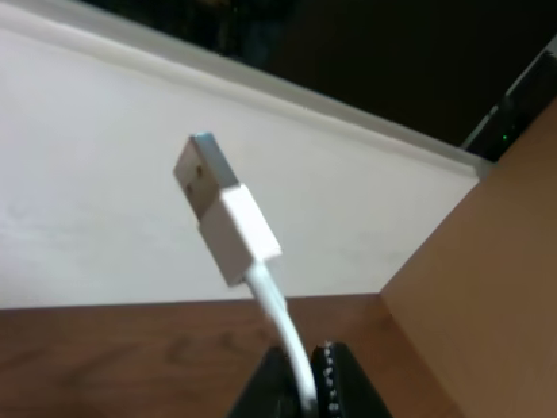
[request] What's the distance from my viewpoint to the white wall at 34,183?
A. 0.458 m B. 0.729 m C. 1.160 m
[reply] A. 0.458 m
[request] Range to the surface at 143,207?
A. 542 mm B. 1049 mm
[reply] A. 542 mm
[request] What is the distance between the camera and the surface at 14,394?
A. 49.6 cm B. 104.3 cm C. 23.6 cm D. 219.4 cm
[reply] A. 49.6 cm
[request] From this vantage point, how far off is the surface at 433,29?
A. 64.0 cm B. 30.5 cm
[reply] A. 64.0 cm
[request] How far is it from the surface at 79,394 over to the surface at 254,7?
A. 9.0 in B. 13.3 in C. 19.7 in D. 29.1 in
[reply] C. 19.7 in
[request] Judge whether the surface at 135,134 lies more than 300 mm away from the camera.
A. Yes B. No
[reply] A. Yes
